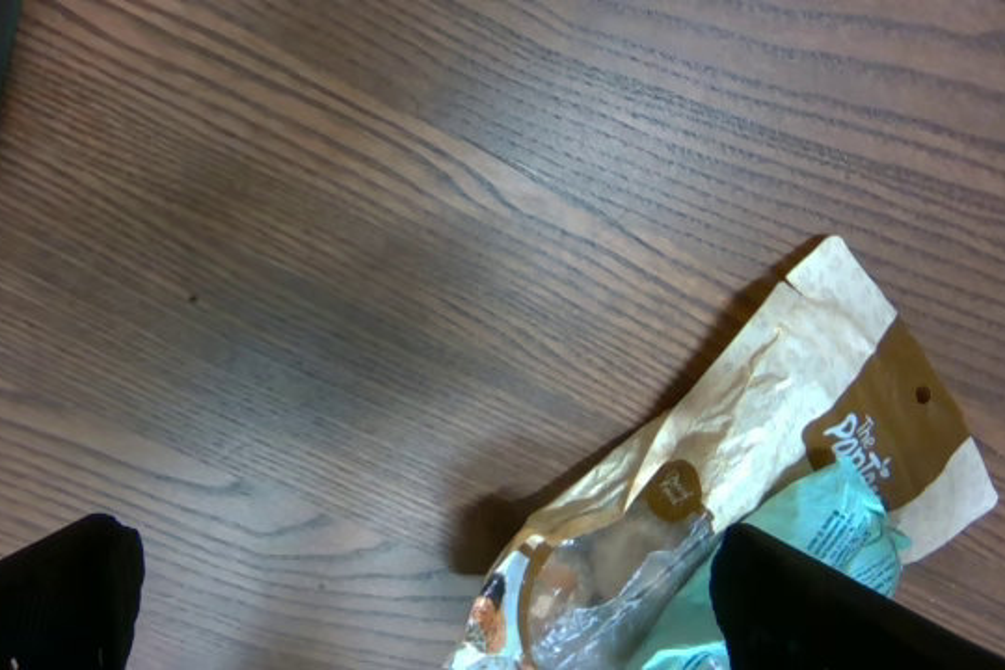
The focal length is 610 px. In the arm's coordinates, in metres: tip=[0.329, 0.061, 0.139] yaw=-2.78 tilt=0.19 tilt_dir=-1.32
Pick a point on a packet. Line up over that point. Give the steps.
Packet: pixel (821, 391)
Going straight down, the gripper lands at: (410, 324)
Error right in the image ≈ 0.154 m
Error up in the image ≈ -0.021 m
Image right, in the arm's axes = (cos(yaw), sin(yaw)) = (cos(-2.78), sin(-2.78)) = (-0.935, -0.354)
Image up, in the arm's axes = (-sin(yaw), cos(yaw)) = (0.354, -0.935)
Move = error right · image right + error up · image up = 0.154 · (-0.935, -0.354) + (-0.021) · (0.354, -0.935) = (-0.151, -0.035) m
Goal = tip + move = (0.329, 0.061) + (-0.151, -0.035) = (0.178, 0.026) m
Distance to move = √((-0.151)² + (-0.035)²) = 0.155 m
Lined up before the move (within 0.02 m)? 0.155 ≥ 0.02, so no
